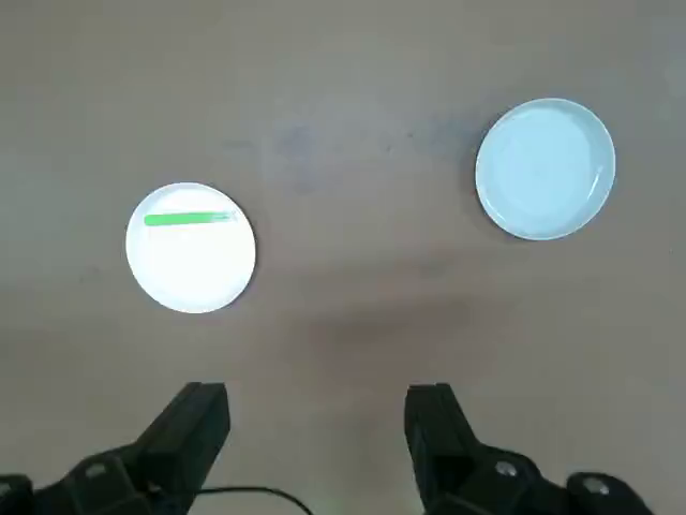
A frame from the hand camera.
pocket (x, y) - Pocket not found
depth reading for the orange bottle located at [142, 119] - Not visible
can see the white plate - YES
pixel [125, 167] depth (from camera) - 0.580 m
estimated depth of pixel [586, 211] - 0.558 m
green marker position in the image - [188, 219]
